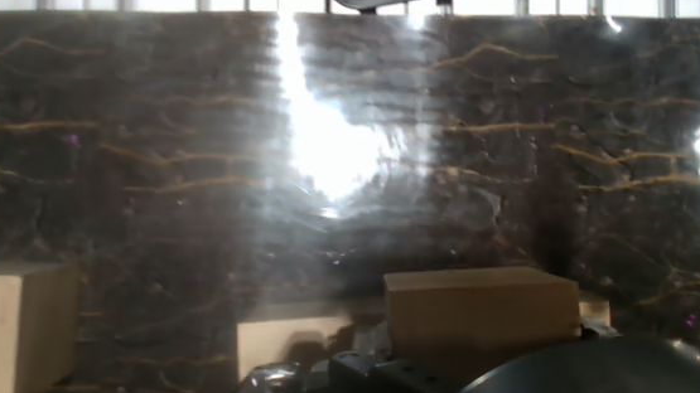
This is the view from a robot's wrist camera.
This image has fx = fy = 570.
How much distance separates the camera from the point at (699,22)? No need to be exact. ~33 centimetres
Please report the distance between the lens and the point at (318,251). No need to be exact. ~33 centimetres
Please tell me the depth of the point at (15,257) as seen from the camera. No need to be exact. ~32 centimetres
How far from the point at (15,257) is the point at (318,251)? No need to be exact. ~17 centimetres
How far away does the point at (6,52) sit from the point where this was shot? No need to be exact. ~33 centimetres
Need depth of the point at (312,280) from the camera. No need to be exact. ~33 centimetres
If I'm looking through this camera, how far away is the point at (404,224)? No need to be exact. ~33 centimetres
